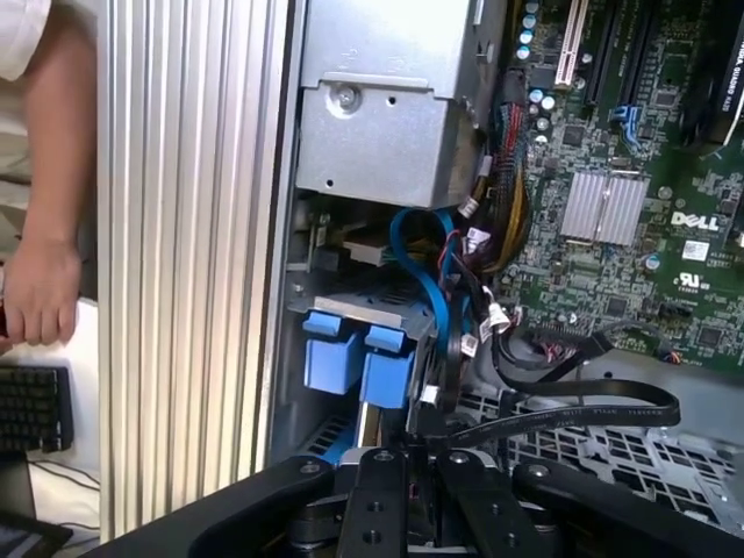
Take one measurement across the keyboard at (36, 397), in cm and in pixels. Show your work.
Real size ≈ 12.4 cm
Opposite edges: (36, 366), (36, 449)
Apparent size = 449 − 366 = 83 px
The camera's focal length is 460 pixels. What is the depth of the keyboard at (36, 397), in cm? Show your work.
Depth = focal length × real size ÷ apparent size = 460 × 12.4 ÷ 83 = 68.7 cm
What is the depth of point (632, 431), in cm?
32.9
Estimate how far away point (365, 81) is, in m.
0.185
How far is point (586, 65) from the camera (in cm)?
28.0
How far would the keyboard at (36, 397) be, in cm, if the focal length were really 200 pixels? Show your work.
Depth = focal length × real size ÷ apparent size = 200 × 12.4 ÷ 83 = 29.9 cm
